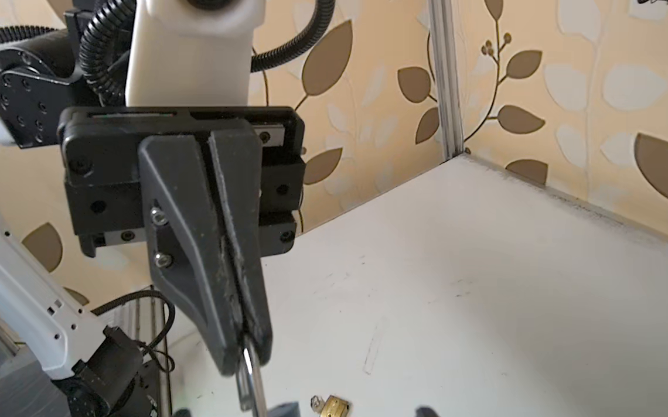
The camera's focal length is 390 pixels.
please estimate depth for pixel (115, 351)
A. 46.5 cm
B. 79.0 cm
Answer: A. 46.5 cm
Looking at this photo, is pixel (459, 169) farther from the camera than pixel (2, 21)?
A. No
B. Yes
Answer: B. Yes
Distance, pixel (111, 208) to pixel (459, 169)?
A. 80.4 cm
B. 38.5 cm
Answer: A. 80.4 cm
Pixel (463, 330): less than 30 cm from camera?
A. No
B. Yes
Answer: A. No
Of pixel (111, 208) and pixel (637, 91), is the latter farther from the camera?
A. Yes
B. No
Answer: A. Yes
